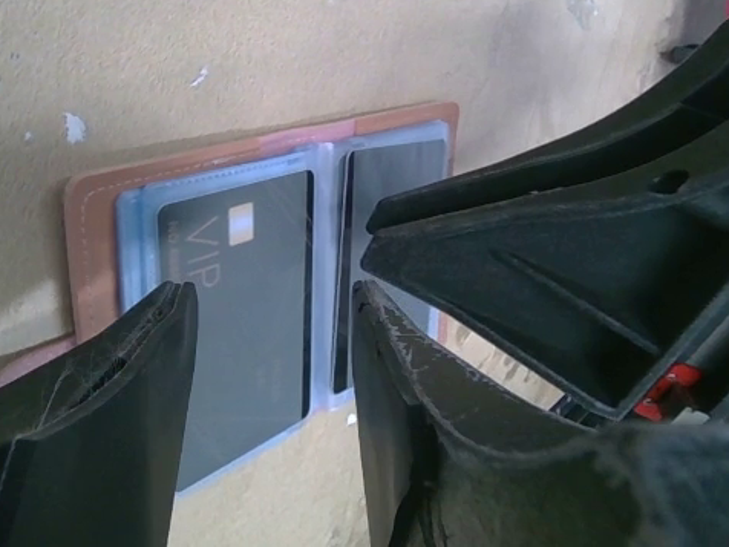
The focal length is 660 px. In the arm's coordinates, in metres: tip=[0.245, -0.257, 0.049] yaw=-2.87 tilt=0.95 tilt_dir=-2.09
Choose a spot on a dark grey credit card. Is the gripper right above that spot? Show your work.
Dark grey credit card: pixel (236, 232)
Spot straight below the gripper: (185, 261)
Error right in the image ≈ 0.017 m
Error up in the image ≈ 0.004 m
Image right, in the arm's axes = (cos(yaw), sin(yaw)) = (cos(-2.87), sin(-2.87)) = (-0.963, -0.268)
Image up, in the arm's axes = (-sin(yaw), cos(yaw)) = (0.268, -0.963)
Move = error right · image right + error up · image up = 0.017 · (-0.963, -0.268) + 0.004 · (0.268, -0.963) = (-0.015, -0.008) m
Goal = tip + move = (0.245, -0.257) + (-0.015, -0.008) = (0.230, -0.265) m
Length of the move = √((-0.015)² + (-0.008)²) = 0.017 m
Lined up (within 0.02 m)? 0.017 < 0.02, so yes
